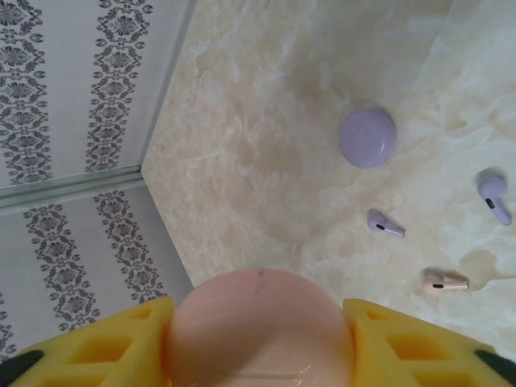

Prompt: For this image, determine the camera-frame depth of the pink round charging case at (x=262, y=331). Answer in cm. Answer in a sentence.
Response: The camera sees the pink round charging case at (x=262, y=331) at a depth of 7.4 centimetres.

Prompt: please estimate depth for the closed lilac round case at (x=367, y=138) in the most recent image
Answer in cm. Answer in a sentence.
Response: The distance from the camera to the closed lilac round case at (x=367, y=138) in the most recent image comes out to 25.5 centimetres.

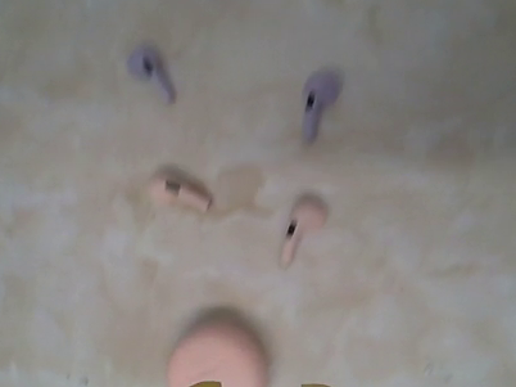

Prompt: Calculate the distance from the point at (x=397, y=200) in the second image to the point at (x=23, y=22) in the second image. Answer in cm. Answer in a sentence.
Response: Taking depth into account, the point at (x=397, y=200) in the second image and the point at (x=23, y=22) in the second image are 22.9 centimetres apart.

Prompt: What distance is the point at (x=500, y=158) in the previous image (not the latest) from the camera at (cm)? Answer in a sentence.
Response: The z-distance from the camera to the point at (x=500, y=158) in the previous image (not the latest) is 20.7 centimetres.

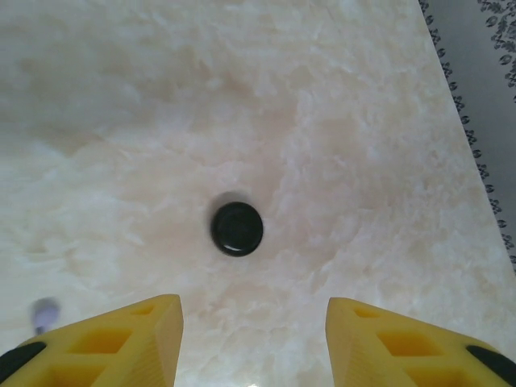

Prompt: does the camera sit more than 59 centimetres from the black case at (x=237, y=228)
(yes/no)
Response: no

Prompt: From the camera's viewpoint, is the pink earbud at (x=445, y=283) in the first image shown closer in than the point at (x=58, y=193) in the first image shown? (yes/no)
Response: yes

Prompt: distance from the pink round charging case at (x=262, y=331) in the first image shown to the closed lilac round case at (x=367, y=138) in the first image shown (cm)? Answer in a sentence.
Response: The 3D distance between the pink round charging case at (x=262, y=331) in the first image shown and the closed lilac round case at (x=367, y=138) in the first image shown comes to 21.6 centimetres.

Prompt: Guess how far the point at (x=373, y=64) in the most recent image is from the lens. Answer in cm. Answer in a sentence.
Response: Looking through the camera, the point at (x=373, y=64) in the most recent image is about 40.7 centimetres away.

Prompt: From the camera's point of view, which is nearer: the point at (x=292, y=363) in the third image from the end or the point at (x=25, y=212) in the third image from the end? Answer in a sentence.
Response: Looking at the point at (x=292, y=363) in the third image from the end and the point at (x=25, y=212) in the third image from the end, the camera sits closer to the point at (x=292, y=363) in the third image from the end.

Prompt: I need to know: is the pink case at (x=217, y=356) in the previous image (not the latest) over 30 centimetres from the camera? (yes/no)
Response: no

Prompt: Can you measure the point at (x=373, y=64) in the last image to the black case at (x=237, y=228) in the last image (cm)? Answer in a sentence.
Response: As the crow flies, the point at (x=373, y=64) in the last image to the black case at (x=237, y=228) in the last image is 29.0 centimetres.

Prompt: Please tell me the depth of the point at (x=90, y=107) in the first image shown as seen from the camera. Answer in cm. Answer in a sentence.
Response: The estimated depth of the point at (x=90, y=107) in the first image shown from the camera is 54.4 centimetres.

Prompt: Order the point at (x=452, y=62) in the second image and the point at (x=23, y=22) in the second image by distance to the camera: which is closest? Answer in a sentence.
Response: Looking at the point at (x=452, y=62) in the second image and the point at (x=23, y=22) in the second image, what sits nearer the lens is the point at (x=452, y=62) in the second image.

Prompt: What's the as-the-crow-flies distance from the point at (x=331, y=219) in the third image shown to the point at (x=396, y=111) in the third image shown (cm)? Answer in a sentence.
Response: distance from the point at (x=331, y=219) in the third image shown to the point at (x=396, y=111) in the third image shown is roughly 18.1 centimetres

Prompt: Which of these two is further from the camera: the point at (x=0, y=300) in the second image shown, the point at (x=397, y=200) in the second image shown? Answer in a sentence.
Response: For the point at (x=0, y=300) in the second image shown versus the point at (x=397, y=200) in the second image shown, the deeper object is the point at (x=0, y=300) in the second image shown.

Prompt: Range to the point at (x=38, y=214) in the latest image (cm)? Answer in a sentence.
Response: The camera sees the point at (x=38, y=214) in the latest image at a depth of 23.9 centimetres.

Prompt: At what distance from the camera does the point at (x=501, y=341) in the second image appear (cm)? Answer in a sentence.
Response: Along the camera's viewing axis, the point at (x=501, y=341) in the second image is 22.1 centimetres out.

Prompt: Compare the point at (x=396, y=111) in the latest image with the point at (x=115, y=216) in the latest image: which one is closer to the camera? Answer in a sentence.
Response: Of the point at (x=396, y=111) in the latest image and the point at (x=115, y=216) in the latest image, the camera is closer to the point at (x=115, y=216) in the latest image.

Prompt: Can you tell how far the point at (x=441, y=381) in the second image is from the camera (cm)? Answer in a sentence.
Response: The estimated depth of the point at (x=441, y=381) in the second image from the camera is 22.5 centimetres.

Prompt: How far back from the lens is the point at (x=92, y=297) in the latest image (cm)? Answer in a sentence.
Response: Looking through the camera, the point at (x=92, y=297) in the latest image is about 24.3 centimetres away.

